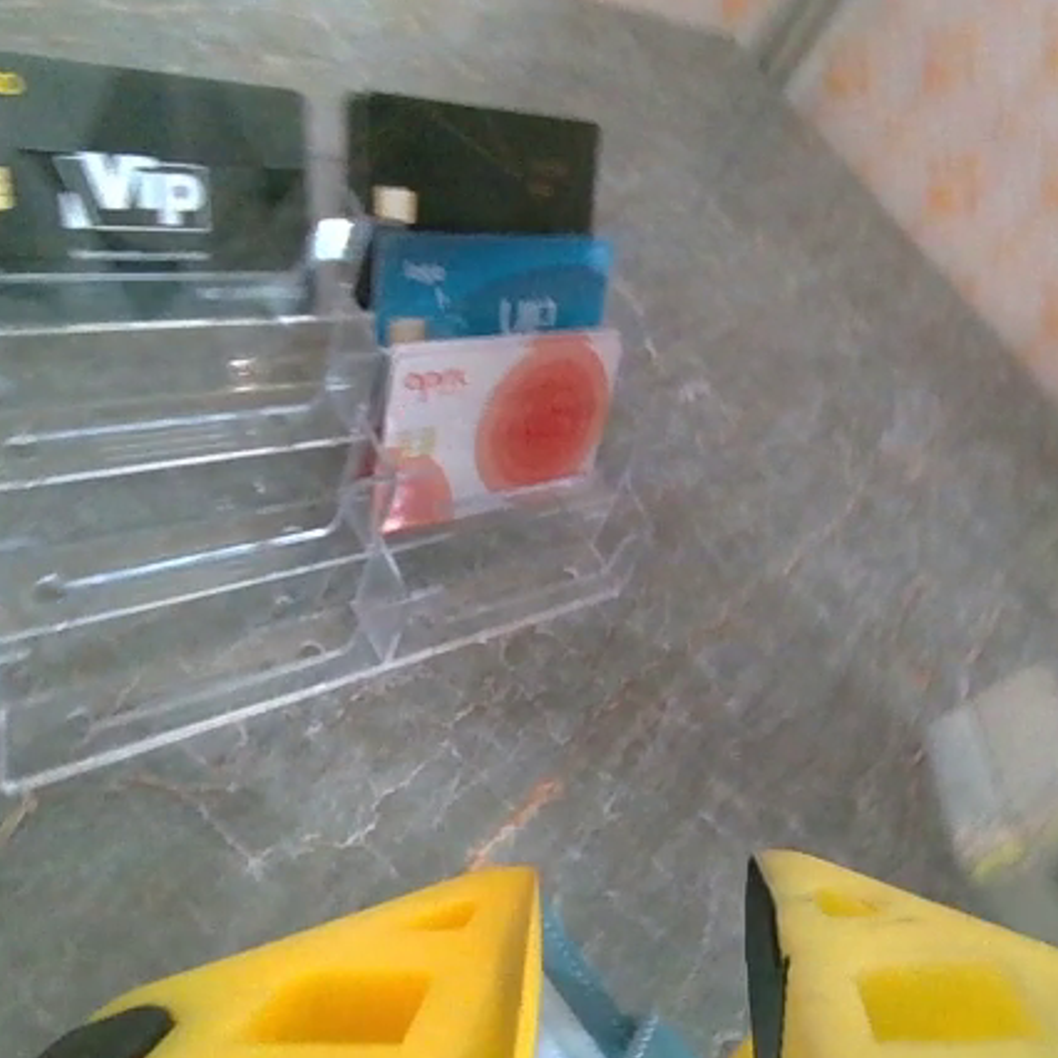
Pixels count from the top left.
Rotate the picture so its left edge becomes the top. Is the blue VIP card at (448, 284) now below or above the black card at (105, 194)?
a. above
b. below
b.
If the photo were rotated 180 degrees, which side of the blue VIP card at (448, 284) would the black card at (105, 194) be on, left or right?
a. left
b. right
b.
